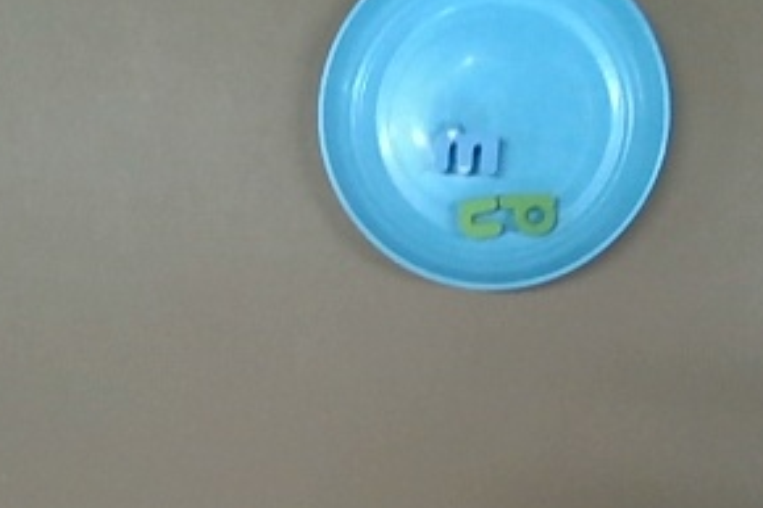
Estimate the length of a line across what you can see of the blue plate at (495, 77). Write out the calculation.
True size ≈ 19.9 cm
Edges: (319, 111), (669, 111)
Size in pixels = 669 - 319 = 350 px
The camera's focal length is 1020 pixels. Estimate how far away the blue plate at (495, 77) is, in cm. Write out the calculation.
Distance = focal length · true size / size in pixels = 1020 · 19.9 / 350 = 58.0 cm
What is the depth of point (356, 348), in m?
0.62
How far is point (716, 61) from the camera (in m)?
0.59
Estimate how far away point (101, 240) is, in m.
0.63
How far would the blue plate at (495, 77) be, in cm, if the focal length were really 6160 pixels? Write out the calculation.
Distance = focal length · true size / size in pixels = 6160 · 19.9 / 350 = 350.2 cm
